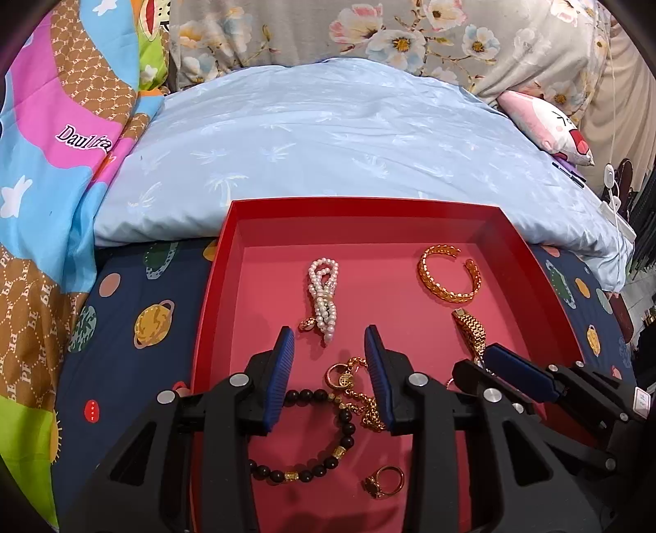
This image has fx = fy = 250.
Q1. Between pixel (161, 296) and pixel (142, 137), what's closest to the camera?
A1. Pixel (161, 296) is in front.

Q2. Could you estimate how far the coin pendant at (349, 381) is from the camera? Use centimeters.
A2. About 14.2 centimeters.

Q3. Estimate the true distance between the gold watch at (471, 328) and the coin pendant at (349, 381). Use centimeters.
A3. Estimated: 9.8 centimeters.

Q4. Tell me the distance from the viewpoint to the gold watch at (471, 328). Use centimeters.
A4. I'd estimate 16.1 centimeters.

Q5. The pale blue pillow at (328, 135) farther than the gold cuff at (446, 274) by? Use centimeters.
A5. It's 9.0 centimeters deeper.

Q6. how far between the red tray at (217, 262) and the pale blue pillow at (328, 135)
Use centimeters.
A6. Around 23.4 centimeters.

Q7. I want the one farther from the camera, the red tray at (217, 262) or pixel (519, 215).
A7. I'd go with pixel (519, 215).

